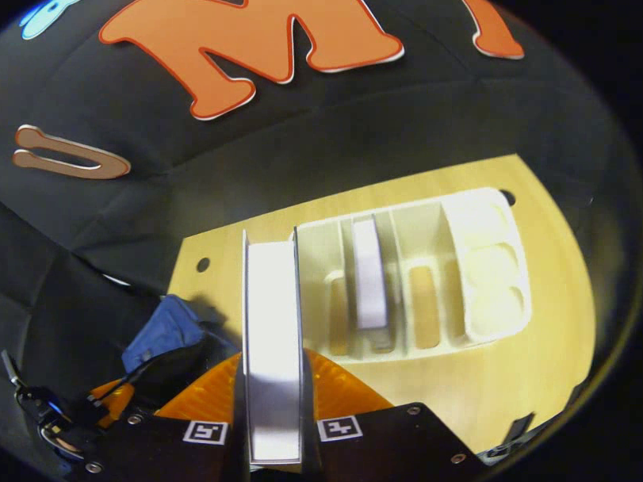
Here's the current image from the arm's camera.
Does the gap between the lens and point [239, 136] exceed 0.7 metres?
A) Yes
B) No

B) No

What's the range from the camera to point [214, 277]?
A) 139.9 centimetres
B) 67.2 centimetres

B) 67.2 centimetres

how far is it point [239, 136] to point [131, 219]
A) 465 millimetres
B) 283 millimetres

A) 465 millimetres

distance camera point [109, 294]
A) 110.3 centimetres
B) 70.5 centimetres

B) 70.5 centimetres

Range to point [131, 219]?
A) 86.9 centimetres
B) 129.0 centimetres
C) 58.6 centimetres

C) 58.6 centimetres

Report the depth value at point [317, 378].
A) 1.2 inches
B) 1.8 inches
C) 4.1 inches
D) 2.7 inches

C) 4.1 inches

